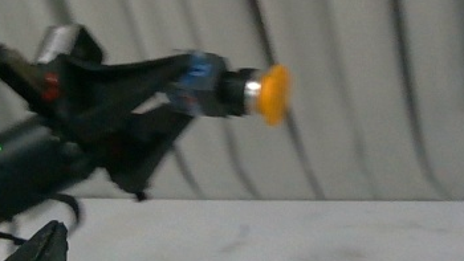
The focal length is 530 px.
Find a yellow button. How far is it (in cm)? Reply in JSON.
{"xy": [273, 101], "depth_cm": 32.8}
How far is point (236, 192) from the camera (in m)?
0.794
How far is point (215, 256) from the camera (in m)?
0.720
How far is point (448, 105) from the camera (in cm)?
58.9
